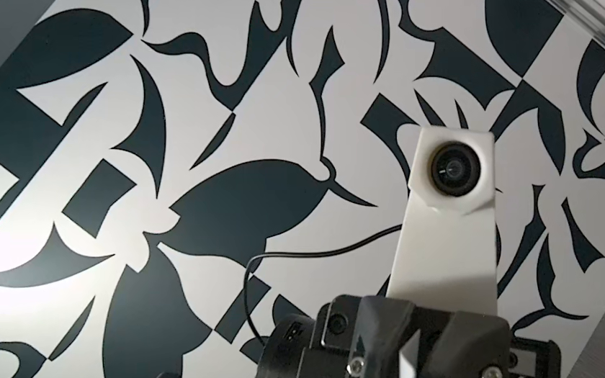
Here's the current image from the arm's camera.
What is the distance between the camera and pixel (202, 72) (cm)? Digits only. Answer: 79.2
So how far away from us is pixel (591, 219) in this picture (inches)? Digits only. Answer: 27.7
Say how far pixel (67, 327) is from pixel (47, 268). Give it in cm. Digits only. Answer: 8.2
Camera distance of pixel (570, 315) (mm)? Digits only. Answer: 698
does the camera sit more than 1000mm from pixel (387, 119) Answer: No
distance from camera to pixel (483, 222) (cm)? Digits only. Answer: 17.8
